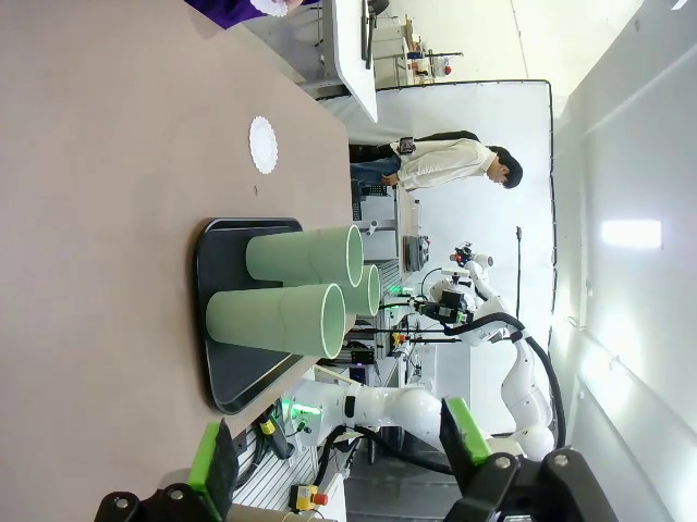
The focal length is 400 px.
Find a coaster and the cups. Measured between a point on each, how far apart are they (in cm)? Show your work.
Coaster: pixel (264, 145), depth ≈ 64.0 cm
Cups: pixel (278, 318), depth ≈ 42.0 cm
Difference in the image plane ≈ 27.1 cm
Depth difference = 64.0 − 42.0 = 22.0 cm
Total distance = √(difference in the image plane² + depth difference²) = √(27.1² + 22.0²) = 34.9 cm
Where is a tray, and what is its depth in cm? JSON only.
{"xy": [234, 385], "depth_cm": 53.9}
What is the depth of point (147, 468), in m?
0.346
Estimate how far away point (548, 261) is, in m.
3.301
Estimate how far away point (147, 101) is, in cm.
35.7
